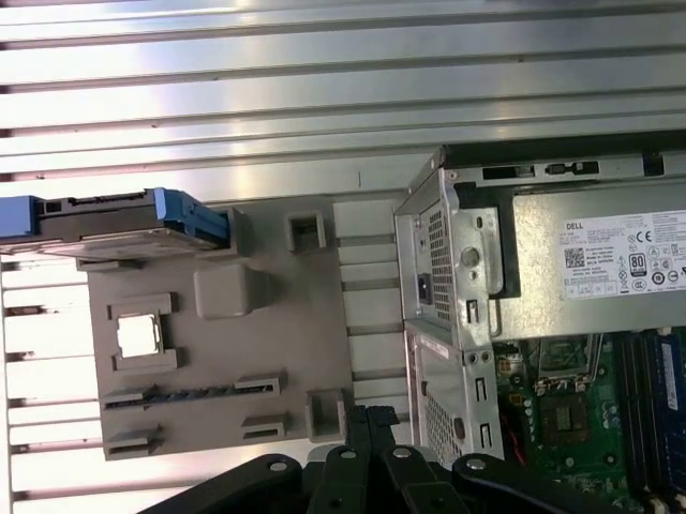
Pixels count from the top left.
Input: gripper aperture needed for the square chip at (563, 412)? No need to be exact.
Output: 4 cm.
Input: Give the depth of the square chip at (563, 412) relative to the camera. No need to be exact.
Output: 36 cm.
